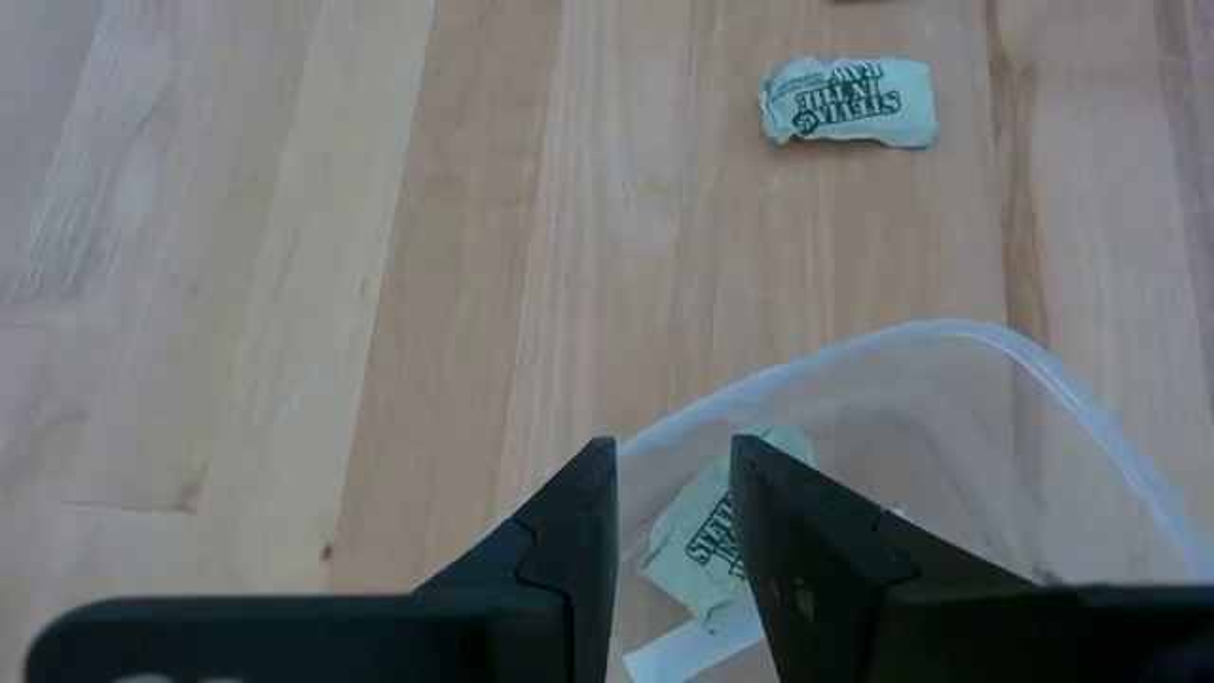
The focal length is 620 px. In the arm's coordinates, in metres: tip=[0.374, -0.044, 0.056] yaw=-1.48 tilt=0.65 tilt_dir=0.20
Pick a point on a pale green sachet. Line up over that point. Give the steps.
Pale green sachet: at (848, 97)
Where the gripper would land: (669, 484)
Error right in the picture ≈ 0.059 m
Error up in the picture ≈ 0.114 m
Picture right, in the arm's axes = (cos(yaw), sin(yaw)) = (cos(-1.48), sin(-1.48)) = (0.091, -0.996)
Picture up, in the arm's axes = (-sin(yaw), cos(yaw)) = (0.996, 0.091)
Move = error right * picture right + error up * picture up = 0.059 * (0.091, -0.996) + 0.114 * (0.996, 0.091) = (0.119, -0.048) m
Goal = tip + move = (0.374, -0.044) + (0.119, -0.048) = (0.493, -0.092) m
Length of the move = sqrt(0.119^2 + (-0.048)^2) = 0.128 m
Already lined up (within 0.02 m)? 0.128 >= 0.02, so no
